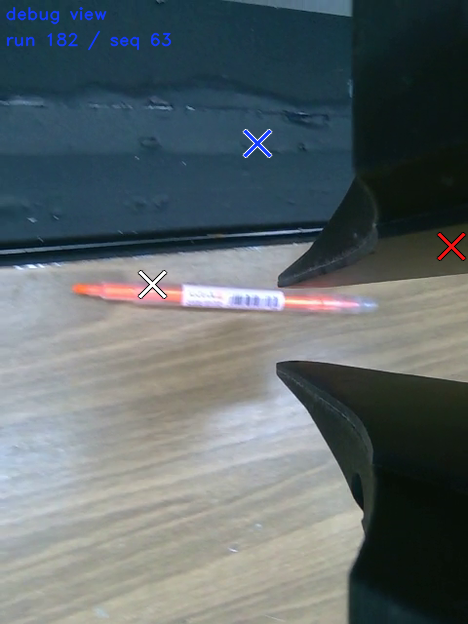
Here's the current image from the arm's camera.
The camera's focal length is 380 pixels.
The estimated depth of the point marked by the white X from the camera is 17.2cm.
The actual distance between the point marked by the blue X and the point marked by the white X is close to 9.4cm.
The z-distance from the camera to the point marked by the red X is 6.6cm.
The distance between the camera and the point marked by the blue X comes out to 20.0cm.
